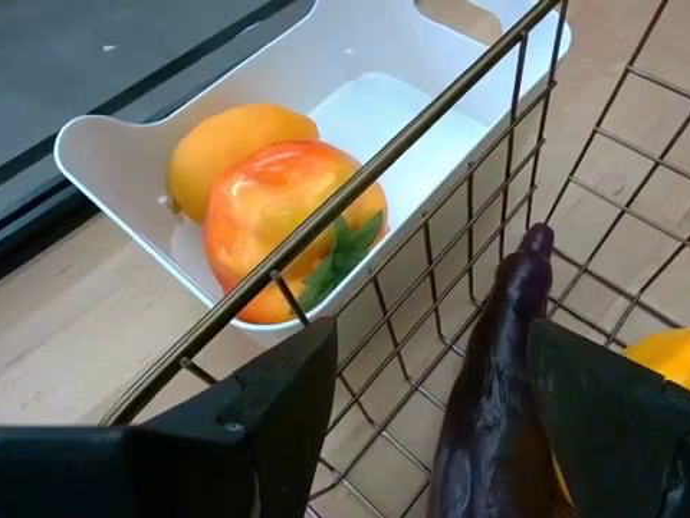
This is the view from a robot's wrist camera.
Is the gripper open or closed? The gripper is open, with its jaws spread apart.
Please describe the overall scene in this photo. A white container holding an orange-yellow fruit and a red-and-orange fruit with green leaves rests on a light wooden surface. Beside it is a metal wire basket with a long dark purple item and something yellow inside. Black gripper jaws are visible in the foreground.
How much reach is still needed along the approach axis to get level with the long purple eggplant @ (502, 389) (centimetres)? Reply in plain English. Looking down the gripper's axis, the fingertips are behind the long purple eggplant @ (502, 389) by 3.4 cm.
Am I to the right of the long purple eggplant @ (502, 389), meaning I should slide left? (yes/no) No
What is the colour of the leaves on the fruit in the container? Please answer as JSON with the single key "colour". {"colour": "green"}
